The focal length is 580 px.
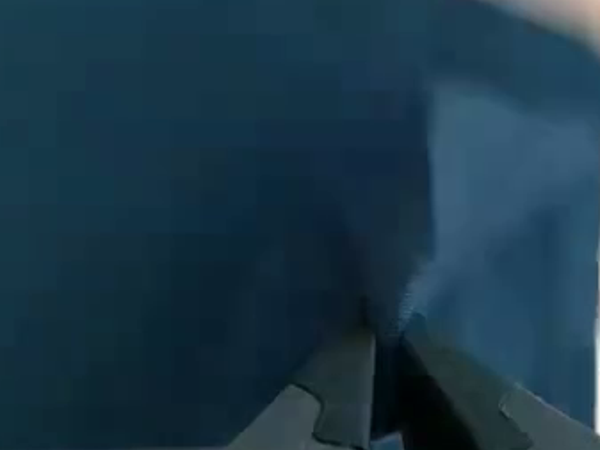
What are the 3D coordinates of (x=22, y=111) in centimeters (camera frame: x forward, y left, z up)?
(14.8, 6.9, 2.8)

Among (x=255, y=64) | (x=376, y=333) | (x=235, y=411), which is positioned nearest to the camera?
(x=376, y=333)

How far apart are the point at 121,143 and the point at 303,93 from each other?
0.050 m

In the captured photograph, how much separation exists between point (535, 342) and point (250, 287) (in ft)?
0.276

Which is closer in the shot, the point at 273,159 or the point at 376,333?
the point at 376,333

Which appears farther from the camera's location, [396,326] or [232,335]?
[232,335]

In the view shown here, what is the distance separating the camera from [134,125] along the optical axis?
0.502 ft

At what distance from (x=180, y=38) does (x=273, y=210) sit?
5.5 cm

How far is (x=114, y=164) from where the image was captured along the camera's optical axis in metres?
0.150

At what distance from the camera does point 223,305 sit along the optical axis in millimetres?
143

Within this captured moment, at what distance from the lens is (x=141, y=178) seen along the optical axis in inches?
5.92

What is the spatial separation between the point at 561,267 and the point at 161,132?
12.3cm

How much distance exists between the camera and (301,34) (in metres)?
0.167

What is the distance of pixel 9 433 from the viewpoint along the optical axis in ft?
0.428

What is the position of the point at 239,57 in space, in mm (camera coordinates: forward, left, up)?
(162, 16, 46)

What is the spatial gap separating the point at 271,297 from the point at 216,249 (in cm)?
1.9

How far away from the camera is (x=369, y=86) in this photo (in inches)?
6.49

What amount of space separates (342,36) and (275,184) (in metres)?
0.050

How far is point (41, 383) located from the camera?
0.443 feet

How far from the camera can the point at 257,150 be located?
0.510 feet

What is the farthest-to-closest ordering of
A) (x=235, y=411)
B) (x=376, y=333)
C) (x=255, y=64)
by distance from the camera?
1. (x=255, y=64)
2. (x=235, y=411)
3. (x=376, y=333)

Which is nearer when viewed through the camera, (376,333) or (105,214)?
(376,333)

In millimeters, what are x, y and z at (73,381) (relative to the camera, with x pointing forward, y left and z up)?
(136, 52, -36)
